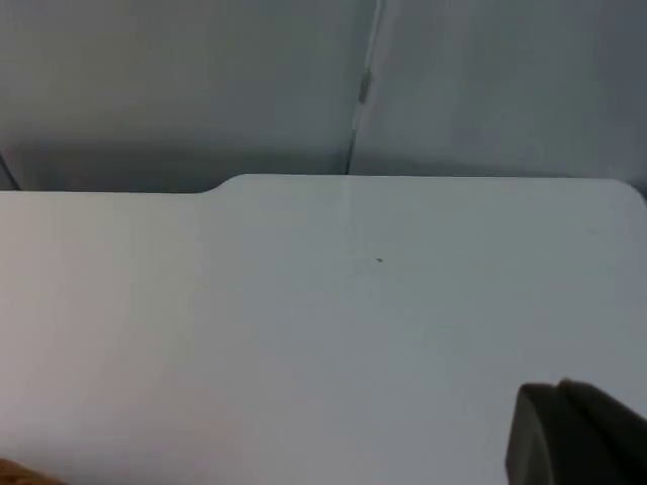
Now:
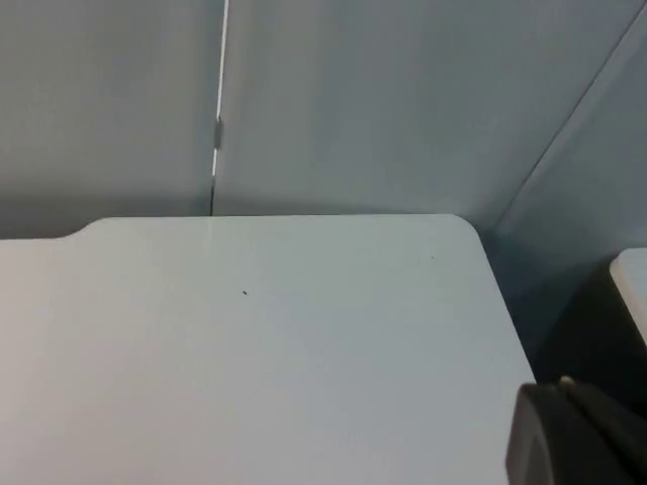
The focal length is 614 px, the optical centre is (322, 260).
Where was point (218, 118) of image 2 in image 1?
[367, 69]
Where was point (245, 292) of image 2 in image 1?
[379, 260]
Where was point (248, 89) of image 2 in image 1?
[402, 37]
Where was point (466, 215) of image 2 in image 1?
[634, 183]
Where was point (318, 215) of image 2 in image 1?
[464, 177]
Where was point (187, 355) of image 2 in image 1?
[321, 322]
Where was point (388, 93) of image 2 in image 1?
[564, 41]
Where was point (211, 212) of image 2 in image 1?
[348, 170]
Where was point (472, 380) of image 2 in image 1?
[635, 375]
